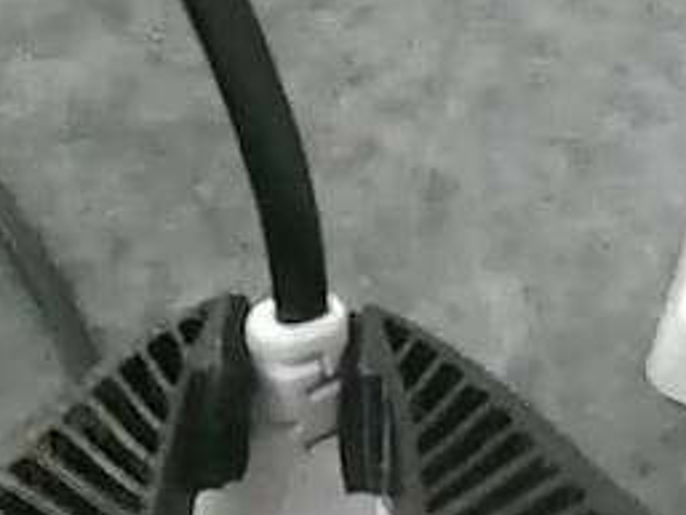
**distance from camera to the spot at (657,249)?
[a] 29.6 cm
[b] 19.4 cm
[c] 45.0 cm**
[b]

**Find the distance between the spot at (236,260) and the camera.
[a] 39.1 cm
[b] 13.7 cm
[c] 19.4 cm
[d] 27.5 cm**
[c]

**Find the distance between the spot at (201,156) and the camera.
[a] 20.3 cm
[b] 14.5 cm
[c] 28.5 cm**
[a]

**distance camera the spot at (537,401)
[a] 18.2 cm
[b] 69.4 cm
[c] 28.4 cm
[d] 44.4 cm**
[a]

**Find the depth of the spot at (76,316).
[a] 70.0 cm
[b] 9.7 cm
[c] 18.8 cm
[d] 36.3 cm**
[c]

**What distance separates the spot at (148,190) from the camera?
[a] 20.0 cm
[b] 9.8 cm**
[a]

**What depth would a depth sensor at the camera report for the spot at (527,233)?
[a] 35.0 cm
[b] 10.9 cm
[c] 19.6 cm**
[c]

